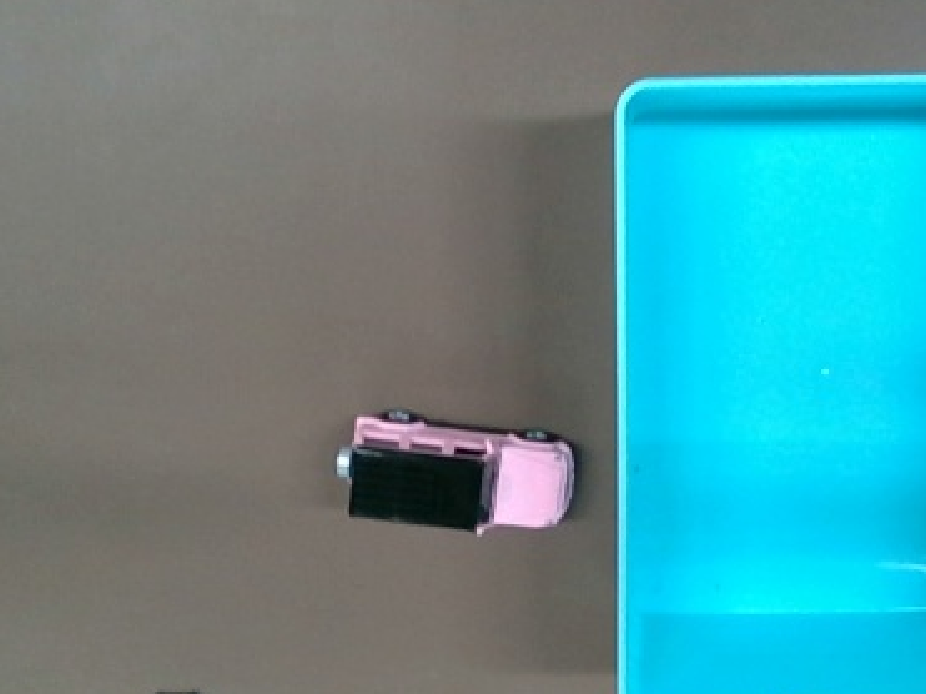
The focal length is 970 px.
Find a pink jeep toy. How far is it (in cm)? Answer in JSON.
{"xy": [413, 470], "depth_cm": 52.7}
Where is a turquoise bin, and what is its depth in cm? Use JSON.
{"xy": [879, 275], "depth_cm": 54.2}
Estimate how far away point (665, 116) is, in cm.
52.2
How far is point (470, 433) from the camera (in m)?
0.549
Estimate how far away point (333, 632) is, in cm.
60.2
